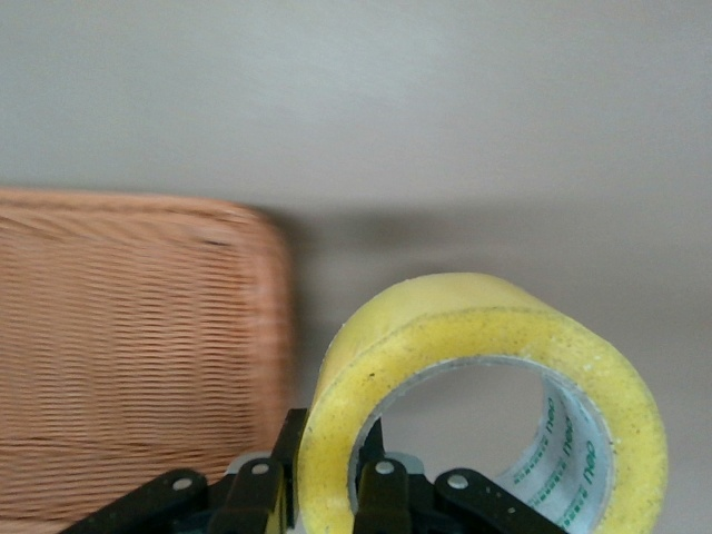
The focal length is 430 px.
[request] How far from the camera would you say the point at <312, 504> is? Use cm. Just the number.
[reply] 12.9
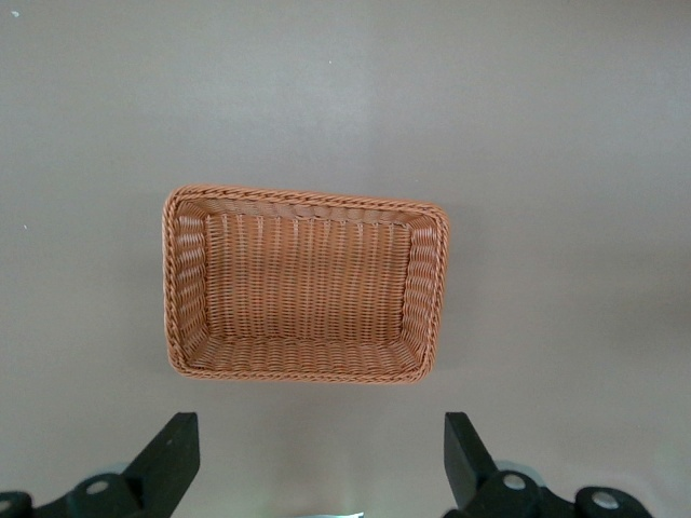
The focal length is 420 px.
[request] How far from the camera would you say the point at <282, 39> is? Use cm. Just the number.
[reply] 50.7
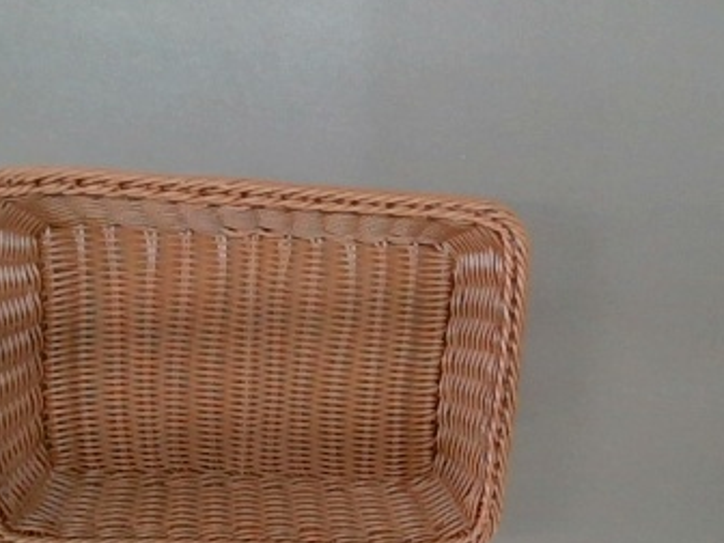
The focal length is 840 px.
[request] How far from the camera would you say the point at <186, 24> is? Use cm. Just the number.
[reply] 53.3
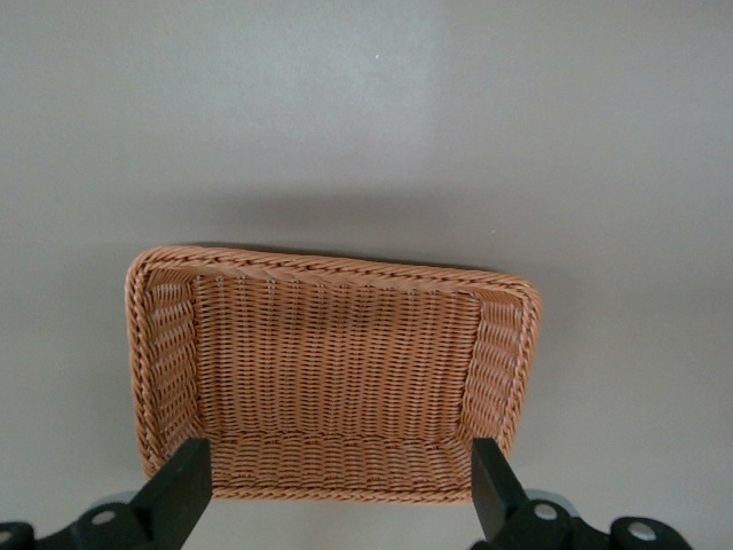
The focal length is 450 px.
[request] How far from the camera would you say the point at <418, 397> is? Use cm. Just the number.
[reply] 46.1
